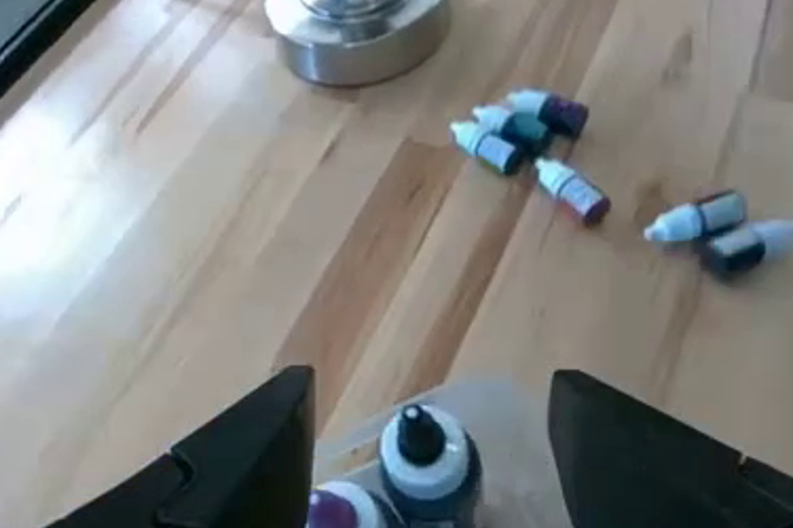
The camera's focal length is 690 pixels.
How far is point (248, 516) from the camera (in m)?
0.068
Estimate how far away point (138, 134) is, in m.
0.468
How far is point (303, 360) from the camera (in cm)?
35.3
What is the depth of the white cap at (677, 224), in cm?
32.7
